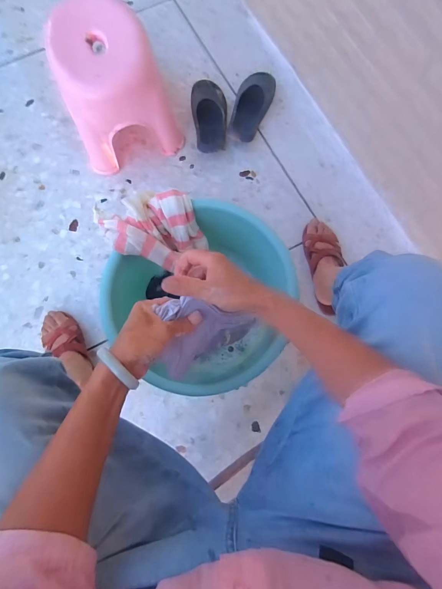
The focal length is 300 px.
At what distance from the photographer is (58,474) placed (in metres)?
0.273

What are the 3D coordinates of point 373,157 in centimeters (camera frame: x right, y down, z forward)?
(40.5, -36.6, 79.7)

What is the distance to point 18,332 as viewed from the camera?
2.540 feet

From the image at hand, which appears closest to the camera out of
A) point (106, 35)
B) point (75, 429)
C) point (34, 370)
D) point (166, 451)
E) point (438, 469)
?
point (438, 469)

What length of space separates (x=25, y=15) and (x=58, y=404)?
1246 millimetres

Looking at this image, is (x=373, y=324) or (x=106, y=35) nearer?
(x=373, y=324)

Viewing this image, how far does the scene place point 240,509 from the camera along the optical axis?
36.2cm

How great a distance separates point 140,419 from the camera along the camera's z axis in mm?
731

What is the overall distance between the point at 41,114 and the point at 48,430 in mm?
924

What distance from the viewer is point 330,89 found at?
82.1 centimetres

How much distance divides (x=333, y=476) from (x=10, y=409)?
0.364m

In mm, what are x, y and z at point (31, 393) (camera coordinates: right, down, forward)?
(-209, 109, 330)

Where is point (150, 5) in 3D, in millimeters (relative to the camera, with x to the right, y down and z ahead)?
(-231, -942, 978)

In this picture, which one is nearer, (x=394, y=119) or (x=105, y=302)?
(x=105, y=302)

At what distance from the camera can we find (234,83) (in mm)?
920

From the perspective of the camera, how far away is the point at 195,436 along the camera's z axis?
0.732 m

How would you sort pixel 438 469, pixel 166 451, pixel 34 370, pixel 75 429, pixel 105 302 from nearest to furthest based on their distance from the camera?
pixel 438 469 → pixel 75 429 → pixel 34 370 → pixel 166 451 → pixel 105 302

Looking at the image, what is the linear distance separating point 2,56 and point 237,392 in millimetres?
1226

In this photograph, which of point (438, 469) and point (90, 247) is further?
point (90, 247)

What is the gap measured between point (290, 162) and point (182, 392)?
2.427ft

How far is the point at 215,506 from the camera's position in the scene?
0.366 m

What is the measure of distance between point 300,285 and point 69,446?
674mm

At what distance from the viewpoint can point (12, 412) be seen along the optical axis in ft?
1.000
